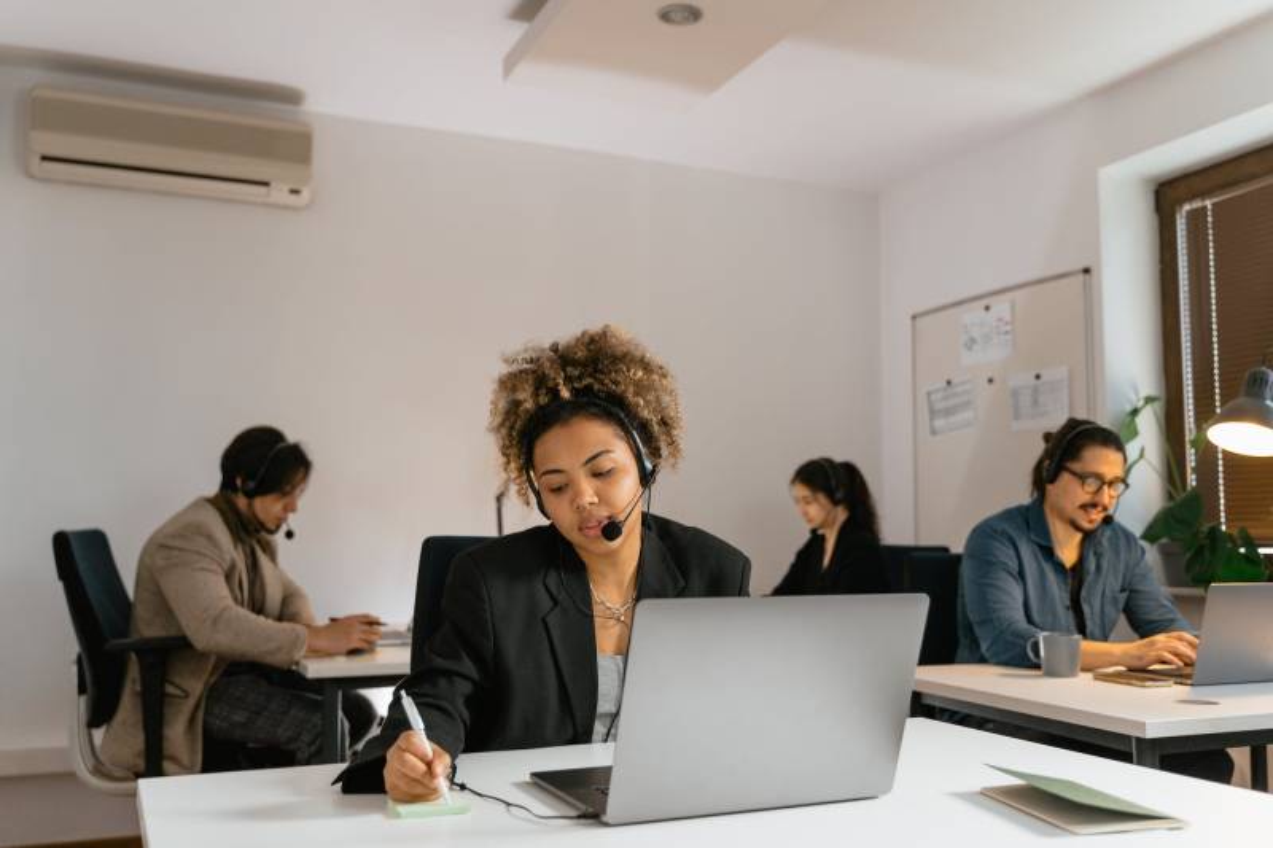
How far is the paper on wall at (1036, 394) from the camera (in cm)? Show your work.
Edges: (1044, 369), (1044, 429)
Physical size: about 23.2 cm
Size in pixels = 429 - 369 = 60 px
Focal length: about 1160 px
Distance from the camera = focal length * physical size / size in pixels = 1160 * 23.2 / 60 = 448.5 cm
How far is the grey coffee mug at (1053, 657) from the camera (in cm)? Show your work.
Edges: (1026, 653), (1080, 653)
Physical size: about 11.2 cm
Size in pixels = 1080 - 1026 = 54 px
Distance from the camera = focal length * physical size / size in pixels = 1160 * 11.2 / 54 = 240.6 cm
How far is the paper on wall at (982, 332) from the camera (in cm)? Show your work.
Edges: (986, 302), (986, 364)
Physical size: about 25.1 cm
Size in pixels = 364 - 302 = 62 px
Distance from the camera = focal length * physical size / size in pixels = 1160 * 25.1 / 62 = 469.6 cm
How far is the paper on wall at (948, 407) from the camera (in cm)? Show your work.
Edges: (951, 379), (951, 432)
Physical size: about 22.8 cm
Size in pixels = 432 - 379 = 53 px
Distance from the camera = focal length * physical size / size in pixels = 1160 * 22.8 / 53 = 499.0 cm
